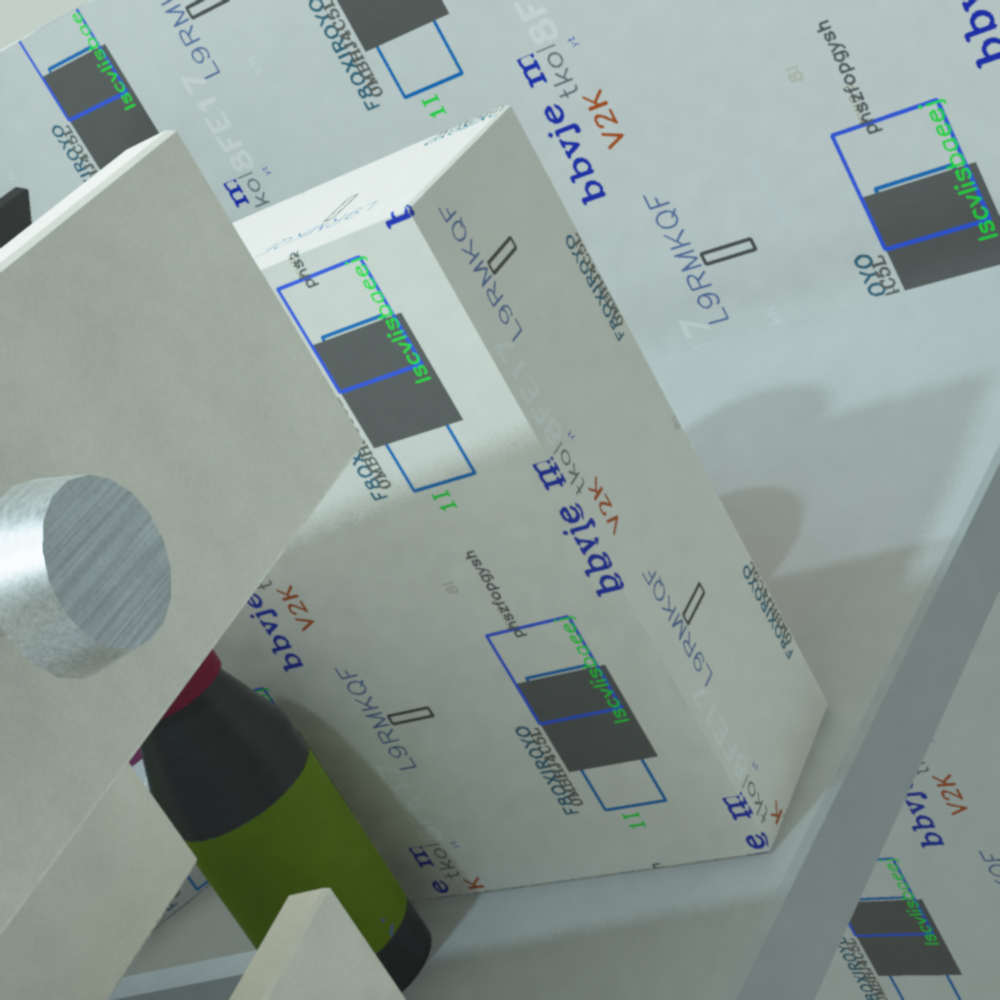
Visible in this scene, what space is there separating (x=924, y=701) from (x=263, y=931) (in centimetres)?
20.5

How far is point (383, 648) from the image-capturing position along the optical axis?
0.510 metres

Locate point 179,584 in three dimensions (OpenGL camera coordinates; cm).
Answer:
(-5.2, -1.4, -30.1)

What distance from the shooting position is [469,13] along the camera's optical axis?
0.870 m

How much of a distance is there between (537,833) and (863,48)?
413mm

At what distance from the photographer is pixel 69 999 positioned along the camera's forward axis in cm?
39.2

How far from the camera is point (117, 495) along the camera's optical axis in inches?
9.91

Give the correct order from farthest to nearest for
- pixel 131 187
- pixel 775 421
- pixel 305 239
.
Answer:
pixel 775 421, pixel 305 239, pixel 131 187

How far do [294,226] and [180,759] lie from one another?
0.475ft

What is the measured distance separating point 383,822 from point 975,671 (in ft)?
1.611

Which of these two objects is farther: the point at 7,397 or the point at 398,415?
the point at 398,415

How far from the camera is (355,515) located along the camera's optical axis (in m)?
0.487

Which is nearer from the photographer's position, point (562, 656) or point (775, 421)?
point (562, 656)

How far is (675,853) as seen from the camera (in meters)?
0.510

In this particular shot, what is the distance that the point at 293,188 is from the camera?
3.223 ft

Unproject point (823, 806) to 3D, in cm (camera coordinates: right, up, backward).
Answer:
(8.8, -8.3, -50.4)

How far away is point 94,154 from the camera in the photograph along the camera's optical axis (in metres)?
1.036
